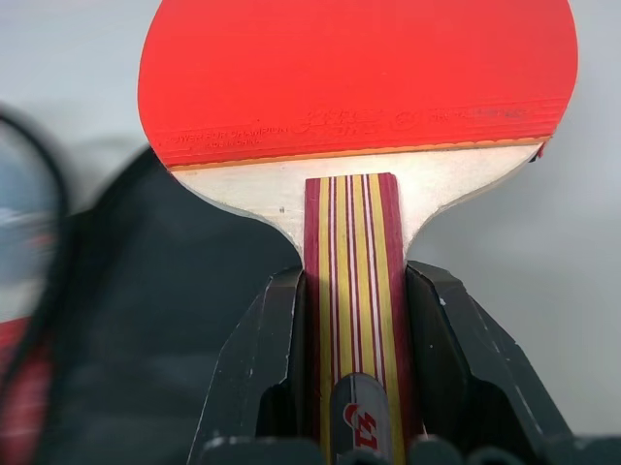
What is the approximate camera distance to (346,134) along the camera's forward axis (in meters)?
0.11

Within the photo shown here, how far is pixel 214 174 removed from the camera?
0.377ft

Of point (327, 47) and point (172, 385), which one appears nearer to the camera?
point (327, 47)

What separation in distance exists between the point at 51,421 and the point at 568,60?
0.23 meters

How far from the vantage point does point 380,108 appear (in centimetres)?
11.3

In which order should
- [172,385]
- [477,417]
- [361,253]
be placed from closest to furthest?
[477,417] → [361,253] → [172,385]

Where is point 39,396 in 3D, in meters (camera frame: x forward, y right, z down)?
(0.169, -0.119, 0.074)

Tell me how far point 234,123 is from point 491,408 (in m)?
0.10

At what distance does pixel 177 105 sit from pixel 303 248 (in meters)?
0.07

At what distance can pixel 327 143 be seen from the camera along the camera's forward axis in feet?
0.37

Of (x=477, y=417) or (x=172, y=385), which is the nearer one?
(x=477, y=417)

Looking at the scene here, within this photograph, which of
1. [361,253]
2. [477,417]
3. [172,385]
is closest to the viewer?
[477,417]

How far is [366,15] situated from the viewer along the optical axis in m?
0.12

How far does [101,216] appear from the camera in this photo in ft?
0.73

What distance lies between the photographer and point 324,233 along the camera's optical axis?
0.320 feet

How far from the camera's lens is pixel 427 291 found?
0.08m

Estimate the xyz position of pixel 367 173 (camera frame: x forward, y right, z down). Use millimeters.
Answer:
(106, 17, -16)

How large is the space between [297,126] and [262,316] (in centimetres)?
6.5

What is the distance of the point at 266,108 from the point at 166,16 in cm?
5.2

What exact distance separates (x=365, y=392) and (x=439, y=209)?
0.175 feet

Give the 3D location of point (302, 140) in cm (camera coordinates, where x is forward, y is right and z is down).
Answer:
(11.4, -0.1, -2.7)

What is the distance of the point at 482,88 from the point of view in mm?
109

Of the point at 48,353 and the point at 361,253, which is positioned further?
the point at 48,353
